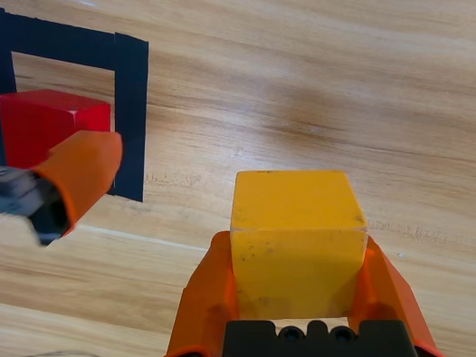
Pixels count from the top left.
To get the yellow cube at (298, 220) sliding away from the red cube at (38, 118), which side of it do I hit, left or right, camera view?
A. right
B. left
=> B. left
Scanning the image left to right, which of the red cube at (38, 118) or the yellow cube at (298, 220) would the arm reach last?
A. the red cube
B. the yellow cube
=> B. the yellow cube
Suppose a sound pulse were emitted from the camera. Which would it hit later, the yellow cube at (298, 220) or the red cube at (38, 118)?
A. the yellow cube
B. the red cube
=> B. the red cube
